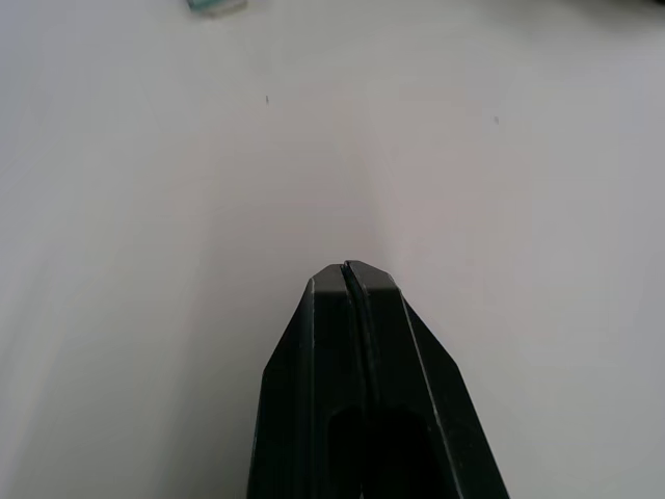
Along the camera's viewing axis, the spot at (393, 338) is six centimetres out.
The spot at (335, 314) is at a depth of seven centimetres.
Looking through the camera, the spot at (374, 345) is about six centimetres away.
